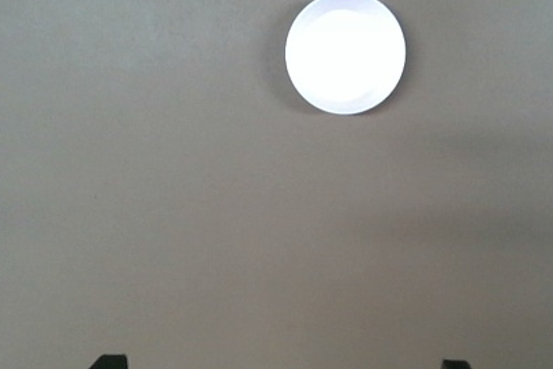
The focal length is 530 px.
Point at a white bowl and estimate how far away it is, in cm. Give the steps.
Position in the image: (346, 41)
Opposite edges: (302, 96), (388, 10)
Span in the image = sqrt((388 - 302)^2 + (96 - 10)^2) = 122 px
Real span ≈ 12.3 cm
Distance from the camera = focal length * real span / span in the image = 530 * 12.3 / 122 = 53.4 cm
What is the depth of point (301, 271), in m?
0.62
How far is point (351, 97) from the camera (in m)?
0.57
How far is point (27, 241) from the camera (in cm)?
62.0
